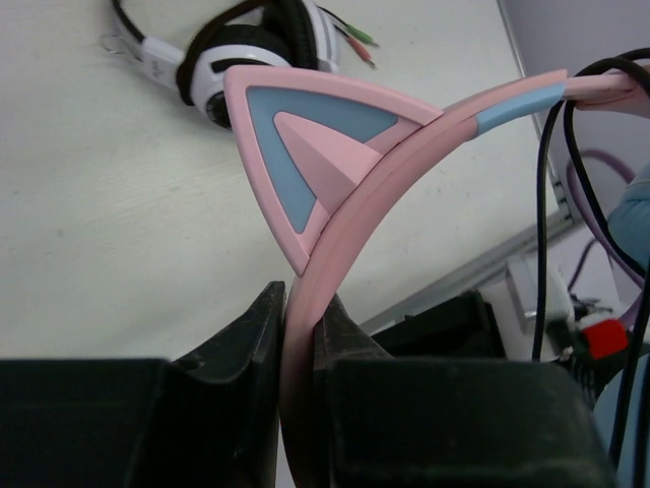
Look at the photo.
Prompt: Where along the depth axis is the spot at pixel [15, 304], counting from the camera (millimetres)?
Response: 319 millimetres

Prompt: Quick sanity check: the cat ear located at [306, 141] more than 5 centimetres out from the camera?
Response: yes

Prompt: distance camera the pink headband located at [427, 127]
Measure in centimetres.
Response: 9.3 centimetres

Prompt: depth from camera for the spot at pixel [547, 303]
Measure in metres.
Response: 0.224 metres

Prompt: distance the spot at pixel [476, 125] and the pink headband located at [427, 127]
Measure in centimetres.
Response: 1.1 centimetres

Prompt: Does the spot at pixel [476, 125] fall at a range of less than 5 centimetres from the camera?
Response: no

